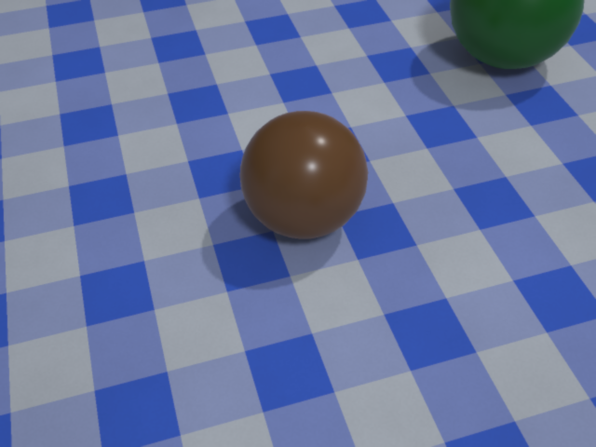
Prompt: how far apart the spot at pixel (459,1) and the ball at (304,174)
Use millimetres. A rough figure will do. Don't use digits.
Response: One hundred sixteen millimetres

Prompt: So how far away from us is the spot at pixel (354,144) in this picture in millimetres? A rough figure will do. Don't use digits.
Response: Two hundred seventeen millimetres

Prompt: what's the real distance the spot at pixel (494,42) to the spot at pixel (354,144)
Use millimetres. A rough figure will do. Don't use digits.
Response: Ninety-one millimetres

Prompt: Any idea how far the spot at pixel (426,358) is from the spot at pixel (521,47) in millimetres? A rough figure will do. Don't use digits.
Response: One hundred thirty-two millimetres

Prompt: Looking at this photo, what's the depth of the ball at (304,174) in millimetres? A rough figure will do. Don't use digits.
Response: Two hundred seven millimetres

